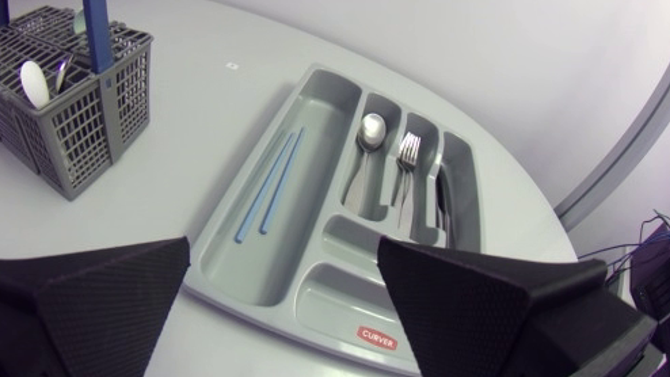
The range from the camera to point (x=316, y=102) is 18.1 inches.
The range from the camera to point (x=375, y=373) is 9.7 inches.
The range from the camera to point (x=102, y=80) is 7.3 inches.
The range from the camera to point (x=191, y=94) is 14.9 inches.
